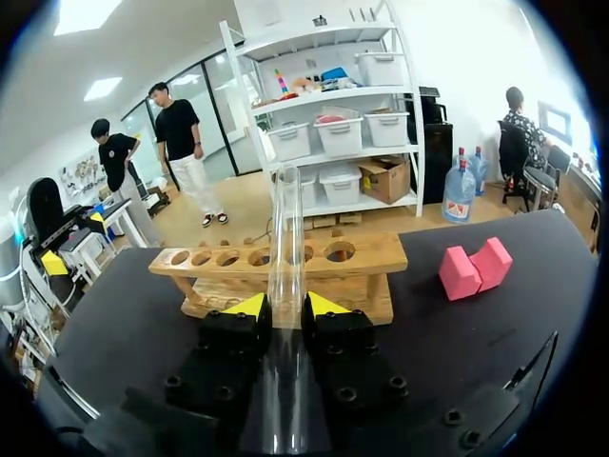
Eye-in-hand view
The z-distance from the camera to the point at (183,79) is 256 cm.
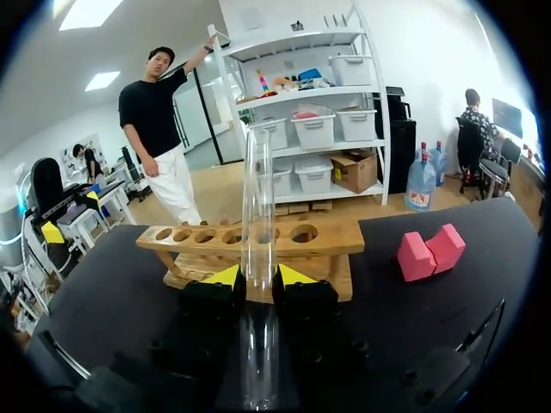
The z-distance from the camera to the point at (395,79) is 112 cm.
